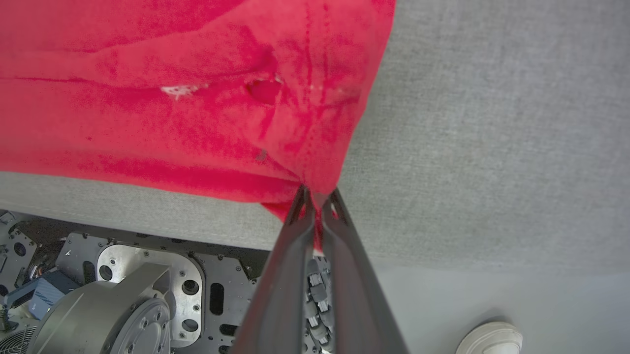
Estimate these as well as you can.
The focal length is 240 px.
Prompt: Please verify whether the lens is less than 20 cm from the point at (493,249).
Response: yes

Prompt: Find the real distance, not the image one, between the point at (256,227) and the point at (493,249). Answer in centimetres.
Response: 13.8

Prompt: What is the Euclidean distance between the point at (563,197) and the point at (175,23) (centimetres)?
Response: 21.6

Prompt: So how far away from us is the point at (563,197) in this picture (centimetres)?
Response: 12.7

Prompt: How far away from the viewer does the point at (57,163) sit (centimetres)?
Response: 13.5

